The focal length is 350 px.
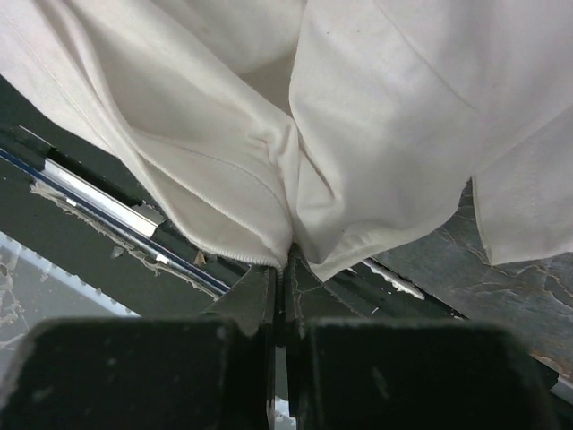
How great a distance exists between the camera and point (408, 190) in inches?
4.67

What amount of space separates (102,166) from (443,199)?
16.2 centimetres

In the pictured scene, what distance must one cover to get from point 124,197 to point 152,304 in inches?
2.65

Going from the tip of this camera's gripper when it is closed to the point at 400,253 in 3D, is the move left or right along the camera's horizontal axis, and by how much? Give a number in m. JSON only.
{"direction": "right", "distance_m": 0.055}

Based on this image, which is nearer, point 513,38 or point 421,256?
point 513,38

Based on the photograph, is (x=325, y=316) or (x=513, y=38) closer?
(x=325, y=316)

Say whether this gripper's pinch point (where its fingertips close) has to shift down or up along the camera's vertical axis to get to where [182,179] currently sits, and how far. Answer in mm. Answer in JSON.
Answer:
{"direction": "up", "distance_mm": 30}

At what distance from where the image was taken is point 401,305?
172 mm

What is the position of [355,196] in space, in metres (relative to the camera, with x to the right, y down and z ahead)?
(0.023, -0.007, 0.117)

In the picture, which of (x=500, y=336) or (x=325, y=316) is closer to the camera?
(x=500, y=336)

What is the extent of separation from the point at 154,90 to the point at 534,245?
16.2 cm

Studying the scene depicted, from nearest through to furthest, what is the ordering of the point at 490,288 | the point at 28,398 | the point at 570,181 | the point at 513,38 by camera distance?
the point at 28,398 < the point at 513,38 < the point at 570,181 < the point at 490,288

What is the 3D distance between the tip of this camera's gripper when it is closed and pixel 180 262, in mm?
70

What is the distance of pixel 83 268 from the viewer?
0.689ft

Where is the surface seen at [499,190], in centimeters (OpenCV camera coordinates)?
(8.6, -1.0, 13.9)

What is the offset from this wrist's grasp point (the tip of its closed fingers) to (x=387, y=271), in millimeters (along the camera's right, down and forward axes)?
(50, 10, 17)

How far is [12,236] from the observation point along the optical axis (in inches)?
8.41

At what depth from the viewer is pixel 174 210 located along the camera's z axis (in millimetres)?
126

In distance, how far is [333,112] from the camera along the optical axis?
0.109 metres

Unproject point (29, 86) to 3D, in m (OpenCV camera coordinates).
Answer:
(-0.101, -0.051, 0.137)

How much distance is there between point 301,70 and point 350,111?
0.020 meters

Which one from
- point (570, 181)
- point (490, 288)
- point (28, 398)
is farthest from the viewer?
point (490, 288)

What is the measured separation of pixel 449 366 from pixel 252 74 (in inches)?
4.90

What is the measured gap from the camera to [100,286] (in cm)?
21.3

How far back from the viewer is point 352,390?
1.20 inches

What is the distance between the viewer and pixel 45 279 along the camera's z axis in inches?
8.76
